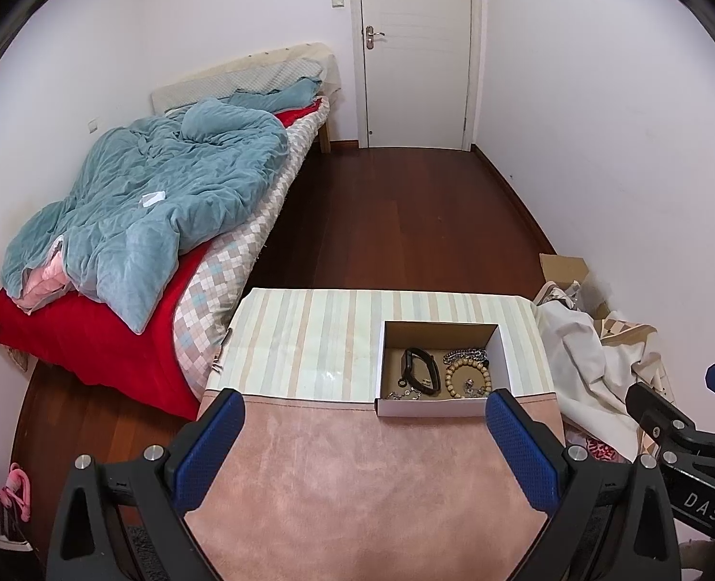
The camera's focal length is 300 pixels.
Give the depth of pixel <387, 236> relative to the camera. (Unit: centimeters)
139.3 cm.

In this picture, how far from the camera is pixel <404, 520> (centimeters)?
28.5 cm.

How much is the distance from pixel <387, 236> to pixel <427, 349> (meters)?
1.002 m.

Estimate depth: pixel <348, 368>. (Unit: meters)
0.448 m.

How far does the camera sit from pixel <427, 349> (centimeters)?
45.7 cm.

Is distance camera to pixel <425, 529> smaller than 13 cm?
No.

